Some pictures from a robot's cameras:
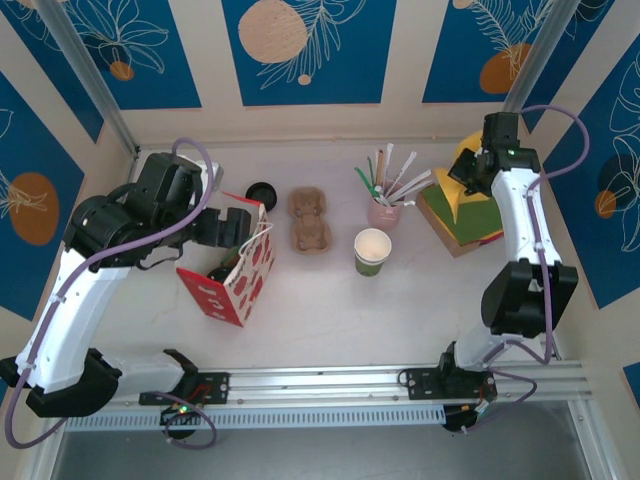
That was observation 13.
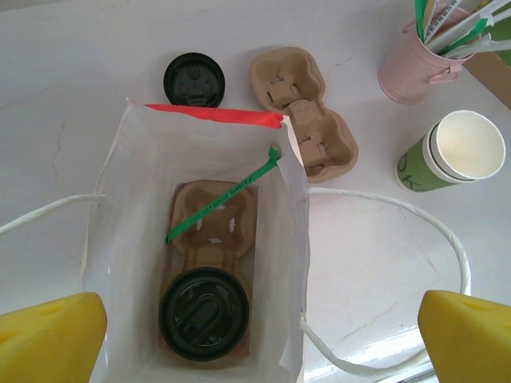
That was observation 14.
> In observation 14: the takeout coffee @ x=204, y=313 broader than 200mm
No.
